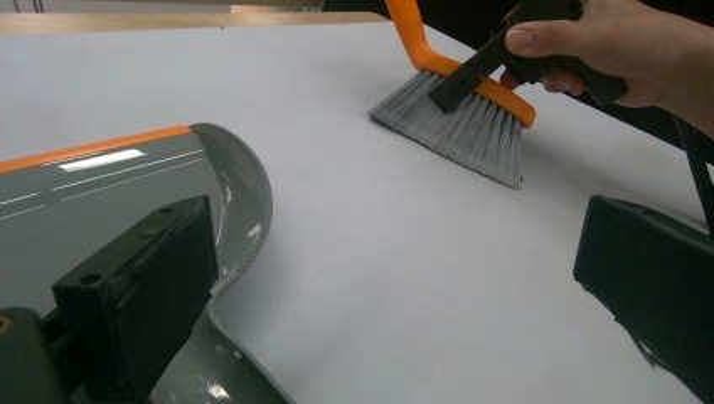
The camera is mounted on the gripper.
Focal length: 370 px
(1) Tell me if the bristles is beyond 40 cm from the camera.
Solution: Nope
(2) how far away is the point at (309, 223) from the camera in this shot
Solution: 21 cm
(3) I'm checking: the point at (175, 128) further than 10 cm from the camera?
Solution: Yep
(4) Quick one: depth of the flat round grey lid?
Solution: I don't see a flat round grey lid.
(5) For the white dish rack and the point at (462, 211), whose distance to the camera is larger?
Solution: I can't tell, because I don't see any white dish rack.
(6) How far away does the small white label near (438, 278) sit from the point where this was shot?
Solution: I'd need a view that shows the small white label, and this one doesn't.
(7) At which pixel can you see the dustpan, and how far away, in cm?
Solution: (125, 194), 19 cm
